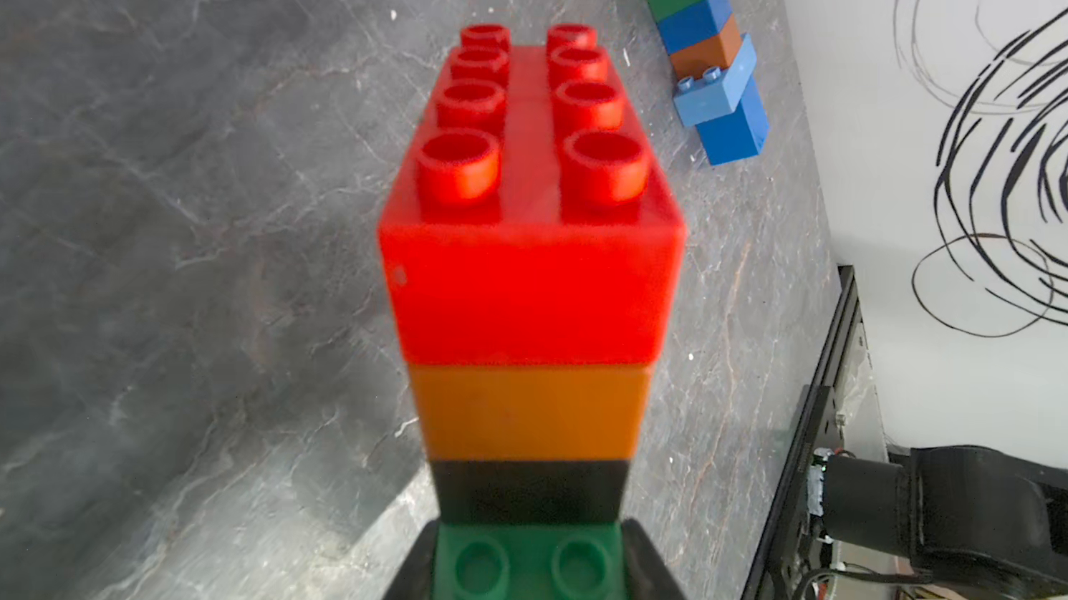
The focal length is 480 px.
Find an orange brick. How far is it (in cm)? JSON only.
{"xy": [555, 419], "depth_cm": 6.5}
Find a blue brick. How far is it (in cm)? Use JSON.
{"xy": [693, 23], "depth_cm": 27.7}
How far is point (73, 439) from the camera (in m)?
0.097
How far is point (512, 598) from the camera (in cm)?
7.4
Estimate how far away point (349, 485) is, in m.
0.136
